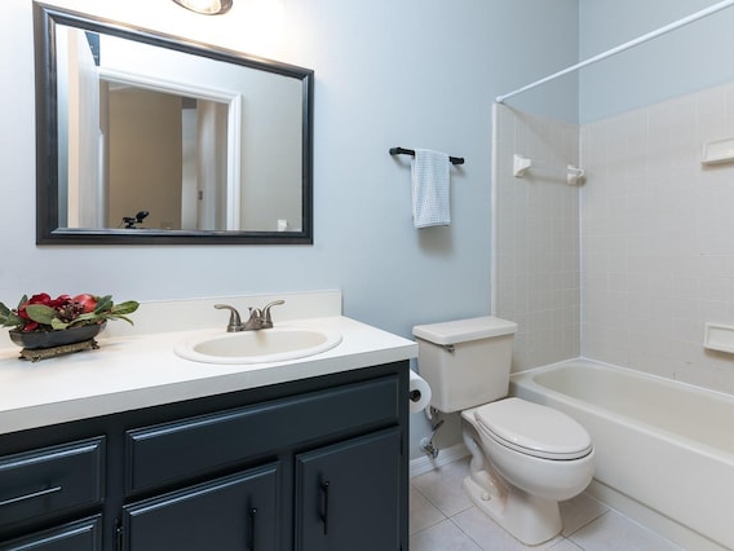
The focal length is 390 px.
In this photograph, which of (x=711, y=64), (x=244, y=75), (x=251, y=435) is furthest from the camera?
(x=711, y=64)

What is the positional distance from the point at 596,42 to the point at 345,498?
8.96 feet

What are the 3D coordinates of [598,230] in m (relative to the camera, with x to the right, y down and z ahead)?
(1.39, -0.27, 2.26)

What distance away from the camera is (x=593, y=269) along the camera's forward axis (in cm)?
230

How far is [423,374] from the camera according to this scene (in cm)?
172

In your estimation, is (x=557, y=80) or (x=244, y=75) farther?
(x=557, y=80)

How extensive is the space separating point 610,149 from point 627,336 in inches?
42.7

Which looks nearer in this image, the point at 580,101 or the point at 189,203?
the point at 189,203

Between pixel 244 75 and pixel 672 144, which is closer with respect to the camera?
pixel 244 75

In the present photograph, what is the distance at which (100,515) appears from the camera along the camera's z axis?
77cm

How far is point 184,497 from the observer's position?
2.75 ft

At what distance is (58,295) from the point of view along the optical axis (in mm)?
1161

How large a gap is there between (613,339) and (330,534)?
198cm

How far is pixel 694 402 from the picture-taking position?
5.96ft

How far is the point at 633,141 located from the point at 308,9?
1826 millimetres

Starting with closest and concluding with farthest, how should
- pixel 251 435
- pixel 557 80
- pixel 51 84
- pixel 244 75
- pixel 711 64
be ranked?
pixel 251 435 < pixel 51 84 < pixel 244 75 < pixel 711 64 < pixel 557 80

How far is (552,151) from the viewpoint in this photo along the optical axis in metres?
2.19

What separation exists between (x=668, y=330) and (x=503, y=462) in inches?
50.4

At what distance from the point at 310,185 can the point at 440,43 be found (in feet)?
3.17

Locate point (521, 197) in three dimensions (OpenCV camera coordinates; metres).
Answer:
(0.84, -0.43, 2.07)

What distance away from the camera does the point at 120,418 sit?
0.79m

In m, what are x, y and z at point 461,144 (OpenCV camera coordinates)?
(0.47, -0.64, 1.87)

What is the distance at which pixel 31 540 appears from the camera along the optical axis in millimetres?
720
